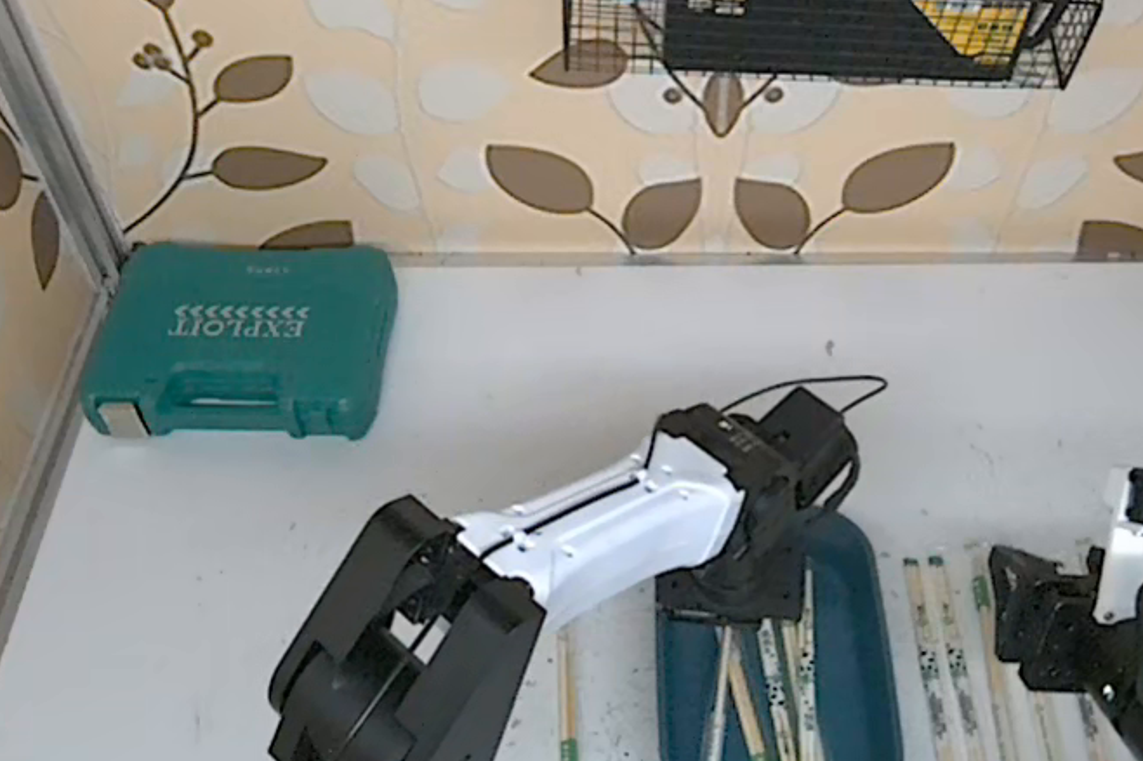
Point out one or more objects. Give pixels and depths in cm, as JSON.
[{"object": "green plastic tool case", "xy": [290, 341], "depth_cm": 111.0}, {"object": "black power supply box", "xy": [730, 14], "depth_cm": 85.1}]
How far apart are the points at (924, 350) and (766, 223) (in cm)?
20.0
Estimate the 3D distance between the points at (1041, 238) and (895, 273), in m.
0.151
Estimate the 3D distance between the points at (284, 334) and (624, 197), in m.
0.339
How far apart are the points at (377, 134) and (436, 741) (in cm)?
72.9
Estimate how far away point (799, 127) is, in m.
1.140
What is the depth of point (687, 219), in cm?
122.6
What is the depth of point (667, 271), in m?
1.243
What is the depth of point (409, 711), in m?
0.553
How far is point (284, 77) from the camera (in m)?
1.106
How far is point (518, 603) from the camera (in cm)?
55.2
